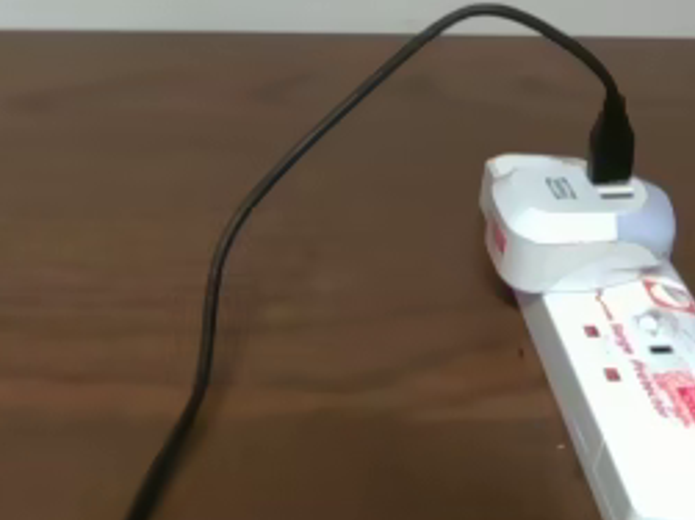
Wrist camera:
Could you estimate how far the point at <101, 421> is from the camera?
12.6 in
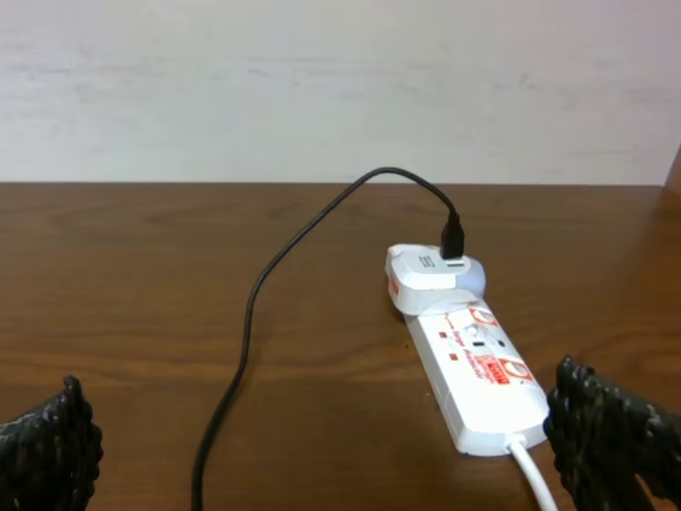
Could you estimate how far the point at <301, 95> is from the camera?
22.0 in
